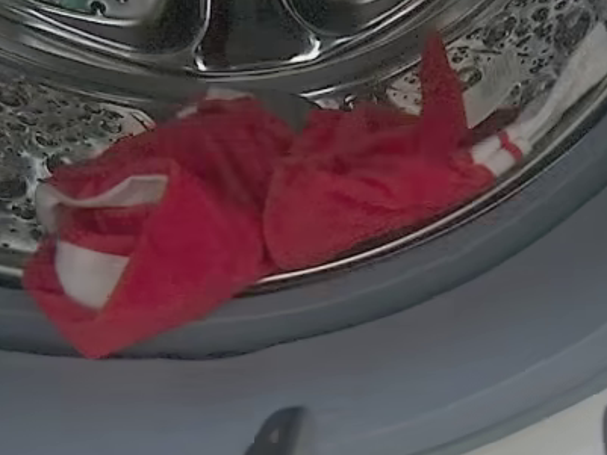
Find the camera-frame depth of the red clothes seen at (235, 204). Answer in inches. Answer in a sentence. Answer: It's about 8 inches away.
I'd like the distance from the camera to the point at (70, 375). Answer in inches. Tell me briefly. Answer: 8 inches or so.
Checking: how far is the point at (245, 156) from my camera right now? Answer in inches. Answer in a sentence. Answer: It's roughly 8 inches from the lens.
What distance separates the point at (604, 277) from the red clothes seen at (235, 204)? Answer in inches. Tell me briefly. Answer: 4 inches
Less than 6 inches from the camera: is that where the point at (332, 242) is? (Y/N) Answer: N
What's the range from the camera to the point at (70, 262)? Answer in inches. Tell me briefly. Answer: 8 inches or so.
